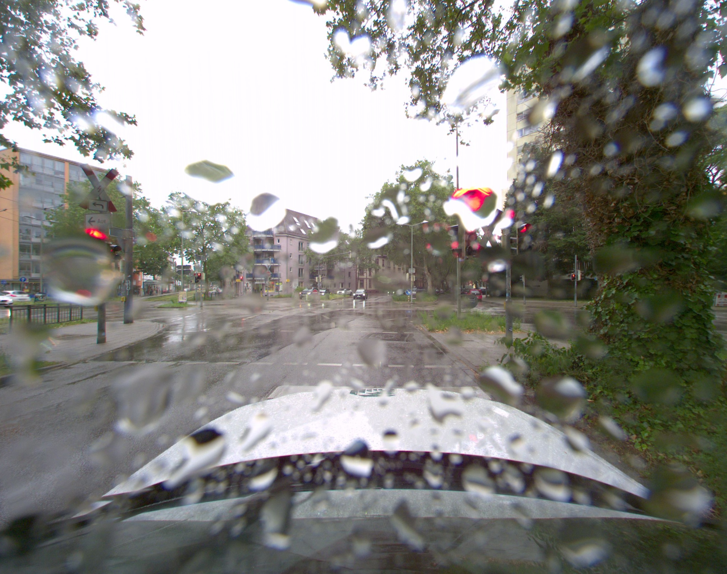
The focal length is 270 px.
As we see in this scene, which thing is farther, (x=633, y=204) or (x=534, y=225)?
(x=633, y=204)

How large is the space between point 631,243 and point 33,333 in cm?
3790

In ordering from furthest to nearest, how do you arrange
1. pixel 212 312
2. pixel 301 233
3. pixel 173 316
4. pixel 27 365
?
pixel 301 233, pixel 212 312, pixel 173 316, pixel 27 365

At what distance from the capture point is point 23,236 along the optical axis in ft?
138

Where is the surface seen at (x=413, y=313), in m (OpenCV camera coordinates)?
(4.48, 2.77, 27.52)

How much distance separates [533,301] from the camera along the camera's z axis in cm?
663

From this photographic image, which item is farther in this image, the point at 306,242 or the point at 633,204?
the point at 306,242

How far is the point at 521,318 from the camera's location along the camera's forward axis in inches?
376

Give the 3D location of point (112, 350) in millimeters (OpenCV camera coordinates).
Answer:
(-6517, 1636, 6922)

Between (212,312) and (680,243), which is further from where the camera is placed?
(680,243)

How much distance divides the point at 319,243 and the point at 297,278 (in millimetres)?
8843

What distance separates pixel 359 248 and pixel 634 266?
47625 millimetres

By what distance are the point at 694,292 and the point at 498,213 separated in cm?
2654

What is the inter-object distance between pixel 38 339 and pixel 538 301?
1470cm

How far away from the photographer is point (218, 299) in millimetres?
37667

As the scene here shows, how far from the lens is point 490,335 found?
8521mm

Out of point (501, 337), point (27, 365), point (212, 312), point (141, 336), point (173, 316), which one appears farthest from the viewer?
point (212, 312)

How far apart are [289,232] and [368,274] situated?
1188 inches

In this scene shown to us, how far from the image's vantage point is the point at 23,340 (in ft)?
27.9

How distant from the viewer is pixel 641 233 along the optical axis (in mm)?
23171

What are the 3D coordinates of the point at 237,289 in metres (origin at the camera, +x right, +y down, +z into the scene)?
(-28.67, 0.94, 59.70)

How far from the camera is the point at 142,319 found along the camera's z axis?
13784 mm

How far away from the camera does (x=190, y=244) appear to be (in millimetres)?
33024
